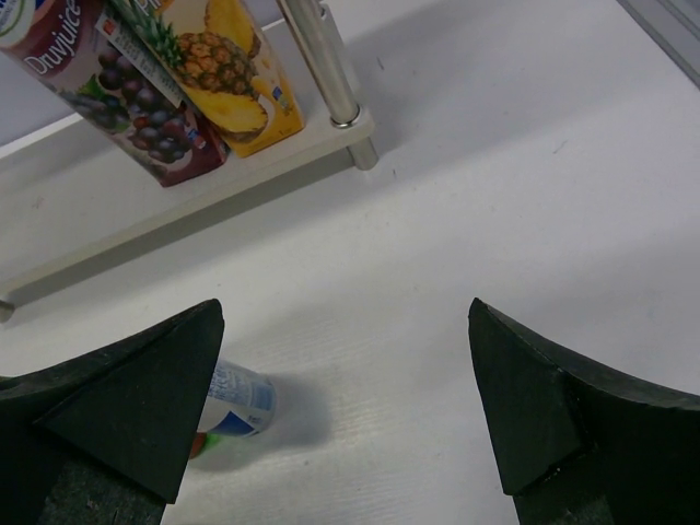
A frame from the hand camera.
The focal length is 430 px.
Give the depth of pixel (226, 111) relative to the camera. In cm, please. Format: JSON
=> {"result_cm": 34.4}
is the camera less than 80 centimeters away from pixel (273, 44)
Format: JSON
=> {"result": true}
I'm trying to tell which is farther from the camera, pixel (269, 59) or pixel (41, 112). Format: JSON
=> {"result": "pixel (41, 112)"}
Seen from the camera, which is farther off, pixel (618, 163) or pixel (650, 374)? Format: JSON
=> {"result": "pixel (618, 163)"}
